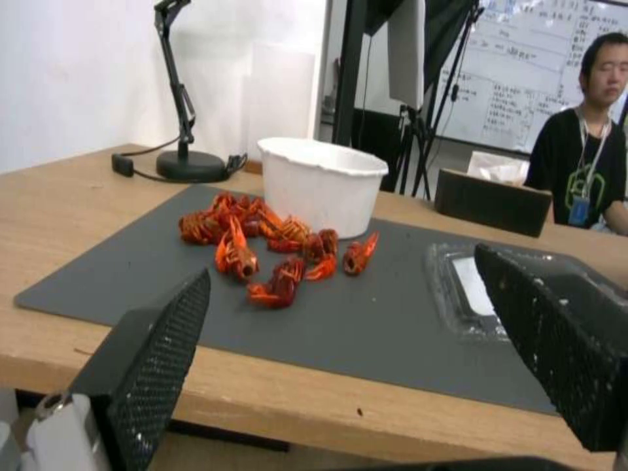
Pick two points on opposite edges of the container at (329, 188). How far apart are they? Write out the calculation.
Actual size ≈ 18.5 cm
Opposite edges: (263, 169), (375, 201)
Size in the image = √((375 − 263)² + (201 − 169)²) = 116 px
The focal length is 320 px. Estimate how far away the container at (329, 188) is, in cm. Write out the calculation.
Depth = focal length × actual size ÷ size in the image = 320 × 18.5 ÷ 116 = 51.0 cm
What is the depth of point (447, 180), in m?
0.729
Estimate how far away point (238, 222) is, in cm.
41.8
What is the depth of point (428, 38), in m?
1.234
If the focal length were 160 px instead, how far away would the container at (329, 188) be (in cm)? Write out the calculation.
Depth = focal length × actual size ÷ size in the image = 160 × 18.5 ÷ 116 = 25.5 cm
